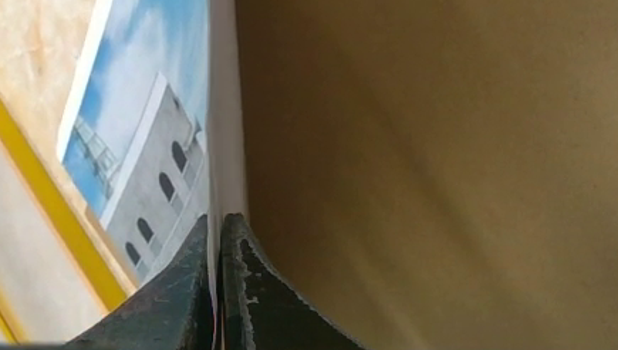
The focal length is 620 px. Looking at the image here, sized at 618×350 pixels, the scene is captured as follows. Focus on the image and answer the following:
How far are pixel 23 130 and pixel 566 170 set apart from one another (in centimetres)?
47.2

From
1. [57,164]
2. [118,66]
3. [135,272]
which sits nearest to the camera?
[118,66]

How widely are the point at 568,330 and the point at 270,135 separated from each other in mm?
159

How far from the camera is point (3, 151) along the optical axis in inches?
21.44

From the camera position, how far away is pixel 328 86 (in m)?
0.283

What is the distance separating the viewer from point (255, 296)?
92mm

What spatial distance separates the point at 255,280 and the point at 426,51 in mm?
169

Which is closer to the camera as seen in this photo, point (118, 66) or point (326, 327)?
point (326, 327)

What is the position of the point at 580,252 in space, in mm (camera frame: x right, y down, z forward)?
(97, 28, 236)

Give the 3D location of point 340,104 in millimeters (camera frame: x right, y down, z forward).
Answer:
(13, -32, 283)

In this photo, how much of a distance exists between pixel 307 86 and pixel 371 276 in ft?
0.323

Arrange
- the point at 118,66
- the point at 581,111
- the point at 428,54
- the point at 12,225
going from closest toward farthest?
the point at 581,111
the point at 428,54
the point at 118,66
the point at 12,225

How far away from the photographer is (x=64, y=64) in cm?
44.5

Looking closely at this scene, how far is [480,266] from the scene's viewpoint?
266mm

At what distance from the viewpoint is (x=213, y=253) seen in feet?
0.371

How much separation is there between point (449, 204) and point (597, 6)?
0.097 meters

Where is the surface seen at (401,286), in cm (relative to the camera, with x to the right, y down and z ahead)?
(4.2, 5.2, 30.0)

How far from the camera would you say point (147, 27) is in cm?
33.4

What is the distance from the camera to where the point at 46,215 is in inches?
20.71

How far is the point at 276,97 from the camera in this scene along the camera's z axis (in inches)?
12.14

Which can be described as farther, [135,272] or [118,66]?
[135,272]

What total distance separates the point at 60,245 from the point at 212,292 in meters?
0.525

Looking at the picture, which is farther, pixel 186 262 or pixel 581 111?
pixel 581 111
